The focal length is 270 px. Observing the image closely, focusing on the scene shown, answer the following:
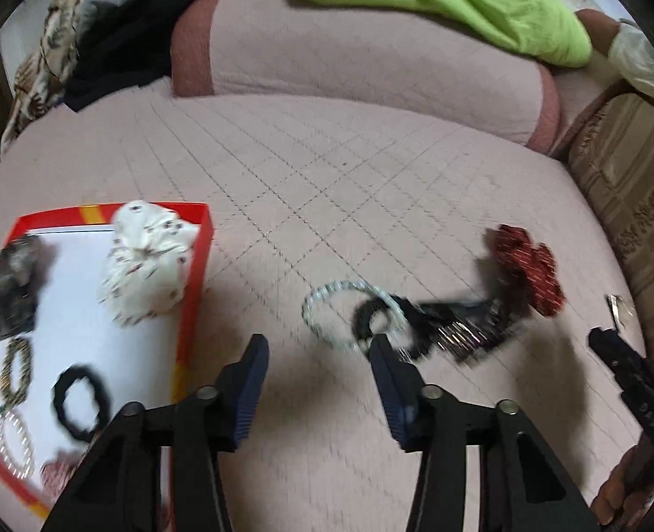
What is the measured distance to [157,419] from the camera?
2.37 inches

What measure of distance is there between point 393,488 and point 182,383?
0.15m

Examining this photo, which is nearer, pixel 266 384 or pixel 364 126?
pixel 266 384

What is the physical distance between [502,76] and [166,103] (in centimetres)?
59.3

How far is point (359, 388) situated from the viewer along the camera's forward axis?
159 millimetres

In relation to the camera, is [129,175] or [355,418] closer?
[355,418]

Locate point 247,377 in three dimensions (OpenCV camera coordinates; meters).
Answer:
(-0.027, 0.038, 0.084)

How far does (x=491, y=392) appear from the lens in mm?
164

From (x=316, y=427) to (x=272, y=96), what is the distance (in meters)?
0.42

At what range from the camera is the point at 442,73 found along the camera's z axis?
0.33 metres

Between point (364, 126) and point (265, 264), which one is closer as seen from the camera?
point (265, 264)

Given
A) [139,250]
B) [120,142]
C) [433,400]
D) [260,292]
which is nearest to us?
[433,400]

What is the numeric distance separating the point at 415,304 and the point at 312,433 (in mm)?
110

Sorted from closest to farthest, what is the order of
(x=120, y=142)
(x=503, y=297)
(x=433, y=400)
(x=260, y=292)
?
1. (x=433, y=400)
2. (x=260, y=292)
3. (x=503, y=297)
4. (x=120, y=142)

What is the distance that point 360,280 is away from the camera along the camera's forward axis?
0.20 meters

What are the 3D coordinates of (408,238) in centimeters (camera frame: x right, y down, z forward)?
(7.1, -2.4, 22.5)

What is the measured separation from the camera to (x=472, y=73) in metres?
0.32

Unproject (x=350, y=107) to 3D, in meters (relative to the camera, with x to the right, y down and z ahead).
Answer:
(0.036, -0.232, 0.343)

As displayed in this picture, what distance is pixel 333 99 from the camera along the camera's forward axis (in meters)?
0.36

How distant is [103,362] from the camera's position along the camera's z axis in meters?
0.13

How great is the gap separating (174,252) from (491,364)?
0.804 ft

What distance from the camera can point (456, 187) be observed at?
27.3cm

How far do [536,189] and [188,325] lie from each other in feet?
1.56
